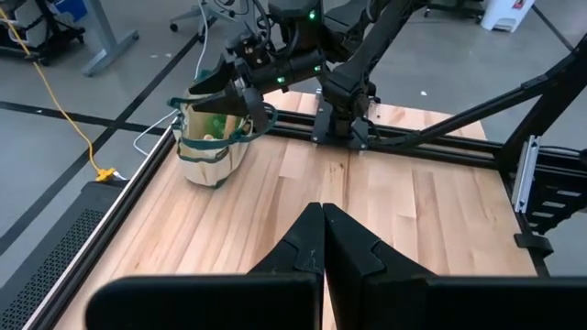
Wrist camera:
Prompt: Work out whether the point at (450, 61) or the point at (566, 15) is the more distant one.
Response: the point at (566, 15)

Prompt: What's the depth of the point at (98, 73) in this frame, in m?
Response: 2.34 metres

Prompt: Compute the depth of the point at (62, 70) in camera coordinates. [m]
Response: 2.33 metres

Prompt: How far is the point at (366, 222) from me, looking through this camera, in m?
Response: 0.55 metres

Prompt: Okay, the point at (229, 116) versus the point at (56, 73): which one's closer to the camera?
Response: the point at (229, 116)

